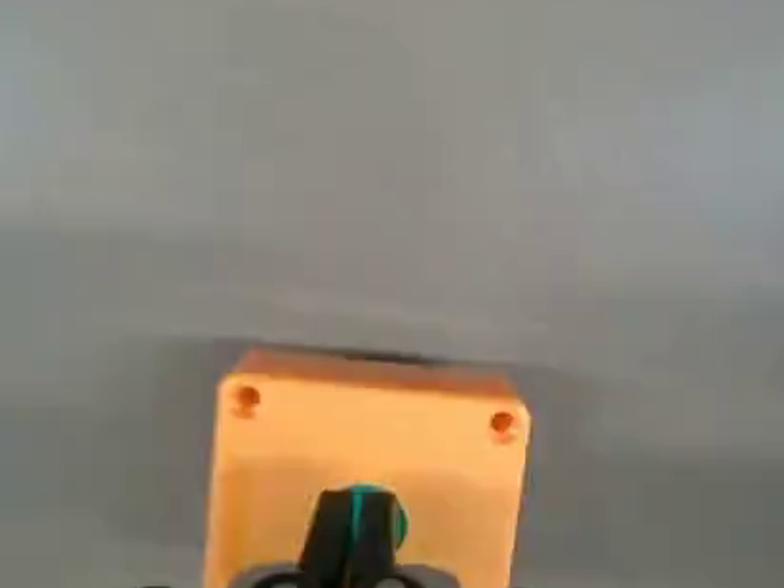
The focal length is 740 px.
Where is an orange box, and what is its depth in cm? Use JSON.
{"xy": [309, 423], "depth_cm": 17.2}
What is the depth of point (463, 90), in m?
0.258
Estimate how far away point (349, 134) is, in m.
0.258
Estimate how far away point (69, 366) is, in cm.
26.4
